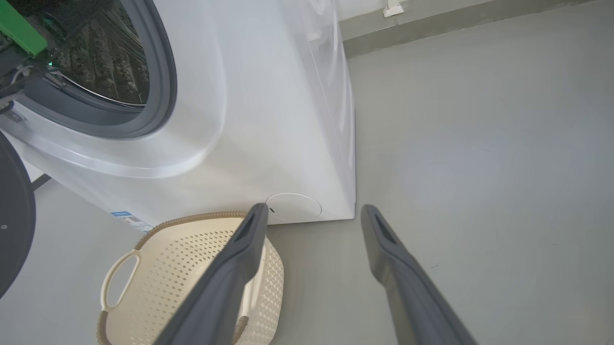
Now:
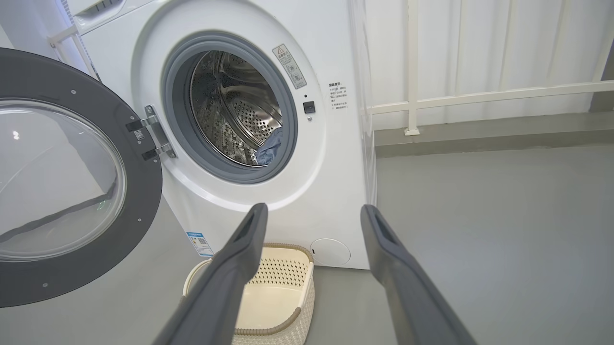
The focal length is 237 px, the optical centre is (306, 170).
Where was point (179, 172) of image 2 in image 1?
[43, 140]
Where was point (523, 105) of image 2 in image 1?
out of view
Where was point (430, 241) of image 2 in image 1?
[428, 161]
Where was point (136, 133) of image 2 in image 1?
out of view
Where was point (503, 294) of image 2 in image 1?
[535, 225]
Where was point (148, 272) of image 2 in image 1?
[97, 259]
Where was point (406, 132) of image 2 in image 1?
[385, 12]
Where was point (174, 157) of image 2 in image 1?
[21, 120]
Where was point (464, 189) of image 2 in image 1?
[467, 79]
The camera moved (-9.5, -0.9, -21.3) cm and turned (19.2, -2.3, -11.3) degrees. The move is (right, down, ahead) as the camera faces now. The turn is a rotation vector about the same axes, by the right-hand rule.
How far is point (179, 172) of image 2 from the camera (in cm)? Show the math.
Same point in image 1: (43, 140)
Lens distortion: too large to triangulate
Depth by eye ≈ 62.2 cm
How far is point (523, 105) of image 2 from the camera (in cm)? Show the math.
Same point in image 1: out of view, so can't triangulate
Depth by eye ≈ 109.2 cm
